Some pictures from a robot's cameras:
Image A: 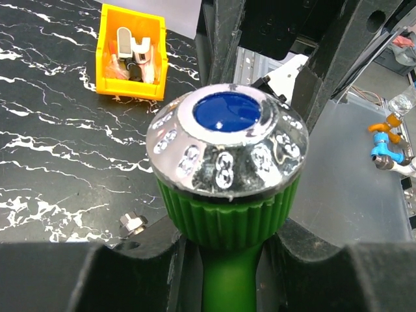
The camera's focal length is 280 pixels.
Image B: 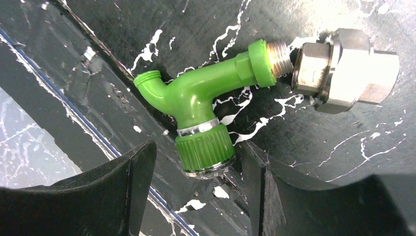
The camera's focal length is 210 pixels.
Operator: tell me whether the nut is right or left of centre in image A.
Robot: left
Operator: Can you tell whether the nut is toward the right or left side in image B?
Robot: right
